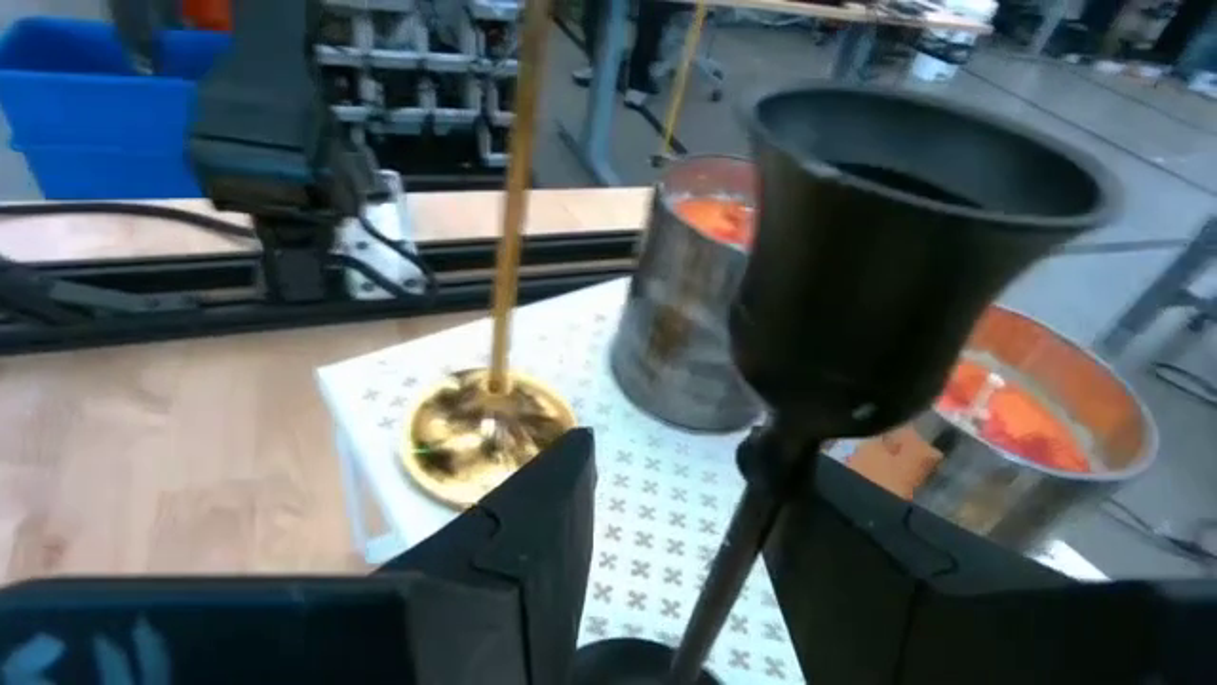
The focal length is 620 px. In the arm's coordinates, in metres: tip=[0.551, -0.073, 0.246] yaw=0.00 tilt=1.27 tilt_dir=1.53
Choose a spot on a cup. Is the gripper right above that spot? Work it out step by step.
Cup: pixel (913, 227)
Spot straight below the gripper: (669, 449)
Error right in the image ≈ 0.010 m
Error up in the image ≈ -0.024 m (measured in the arm's xy plane; from this camera angle, the point appears above the landing spot)
Image right, in the arm's axes = (cos(yaw), sin(yaw)) = (cos(0.00), sin(0.00)) = (1.000, 0.000)
Image up, in the arm's axes = (-sin(yaw), cos(yaw)) = (0.000, 1.000)
Move = error right × image right + error up × image up = 0.010 × (1.000, 0.000) + (-0.024) × (0.000, 1.000) = (0.010, -0.024) m
New position = tip + move = (0.551, -0.073) + (0.010, -0.024) = (0.561, -0.097) m
Distance to move = √(0.010² + (-0.024)²) = 0.026 m
Lined up (within 0.02 m)? 0.026 ≥ 0.02, so no
